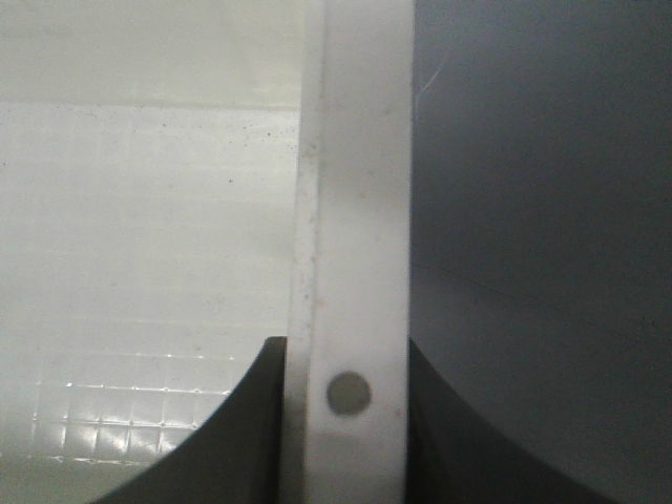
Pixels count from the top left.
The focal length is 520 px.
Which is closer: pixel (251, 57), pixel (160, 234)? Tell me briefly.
That's pixel (251, 57).
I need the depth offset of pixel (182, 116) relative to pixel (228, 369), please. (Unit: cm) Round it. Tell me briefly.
Roughly 13 centimetres farther from the camera.
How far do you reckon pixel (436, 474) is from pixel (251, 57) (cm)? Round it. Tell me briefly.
Around 23 centimetres, point to point.
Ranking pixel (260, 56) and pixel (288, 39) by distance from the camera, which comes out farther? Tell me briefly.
Pixel (260, 56) is the more distant one.
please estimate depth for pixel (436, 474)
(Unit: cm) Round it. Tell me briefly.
7 centimetres.
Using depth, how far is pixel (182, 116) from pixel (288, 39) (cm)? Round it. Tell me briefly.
About 25 centimetres, straight-line.
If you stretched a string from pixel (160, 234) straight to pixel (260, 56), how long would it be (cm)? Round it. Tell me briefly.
The distance is about 13 centimetres.
